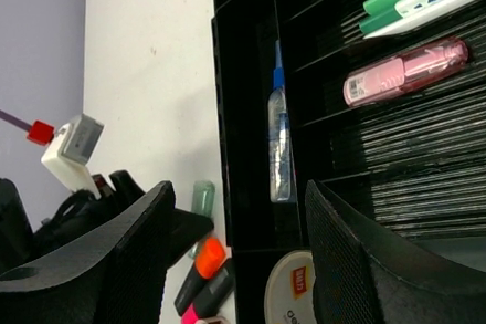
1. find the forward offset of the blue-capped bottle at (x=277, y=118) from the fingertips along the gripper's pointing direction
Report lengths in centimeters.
14.1cm along the approach axis.
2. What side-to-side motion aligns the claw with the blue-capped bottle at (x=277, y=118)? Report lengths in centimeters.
2.7cm to the right, approximately.
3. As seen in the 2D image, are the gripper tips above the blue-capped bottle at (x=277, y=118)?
No.
